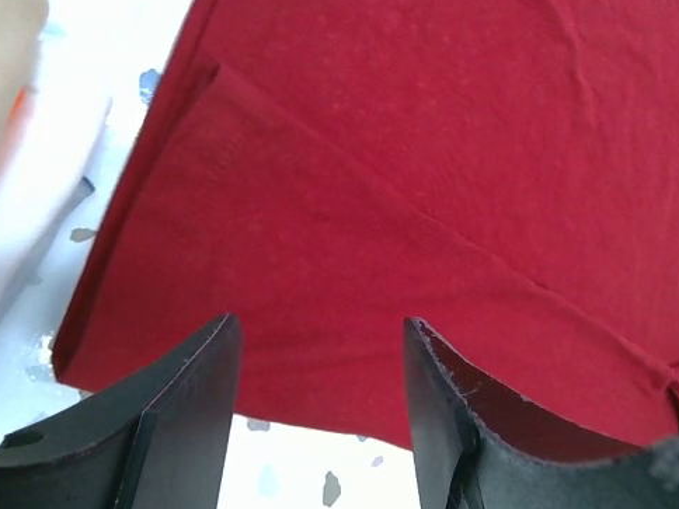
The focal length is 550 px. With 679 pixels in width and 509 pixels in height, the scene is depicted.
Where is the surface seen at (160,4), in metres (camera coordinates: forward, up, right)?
(0.195, 0.090, -0.065)

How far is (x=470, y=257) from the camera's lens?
29.2 centimetres

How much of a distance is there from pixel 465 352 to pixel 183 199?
176mm

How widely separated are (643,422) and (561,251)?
7.14 inches

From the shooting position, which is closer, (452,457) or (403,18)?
(452,457)

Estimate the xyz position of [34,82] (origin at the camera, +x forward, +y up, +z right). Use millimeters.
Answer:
(153, 49, -86)

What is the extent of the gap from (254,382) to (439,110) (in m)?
0.155

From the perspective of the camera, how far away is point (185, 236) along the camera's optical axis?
213 millimetres

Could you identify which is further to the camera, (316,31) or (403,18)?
(403,18)

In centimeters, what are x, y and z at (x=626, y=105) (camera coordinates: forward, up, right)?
(34.1, 9.5, 18.4)

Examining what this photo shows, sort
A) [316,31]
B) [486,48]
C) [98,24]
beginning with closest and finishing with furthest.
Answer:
1. [98,24]
2. [316,31]
3. [486,48]

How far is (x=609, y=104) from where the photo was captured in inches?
13.10

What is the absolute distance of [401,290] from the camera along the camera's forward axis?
10.70 inches

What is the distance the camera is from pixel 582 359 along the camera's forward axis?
358mm

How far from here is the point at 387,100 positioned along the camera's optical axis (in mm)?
250

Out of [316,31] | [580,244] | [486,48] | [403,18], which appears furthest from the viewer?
[580,244]

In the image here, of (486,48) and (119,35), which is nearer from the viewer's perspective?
(119,35)

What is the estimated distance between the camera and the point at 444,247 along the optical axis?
281 mm

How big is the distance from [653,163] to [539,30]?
14.2 cm

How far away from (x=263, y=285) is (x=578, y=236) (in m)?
0.210

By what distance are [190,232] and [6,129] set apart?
0.265ft

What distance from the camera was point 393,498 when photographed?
295mm

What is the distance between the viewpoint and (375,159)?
252 mm
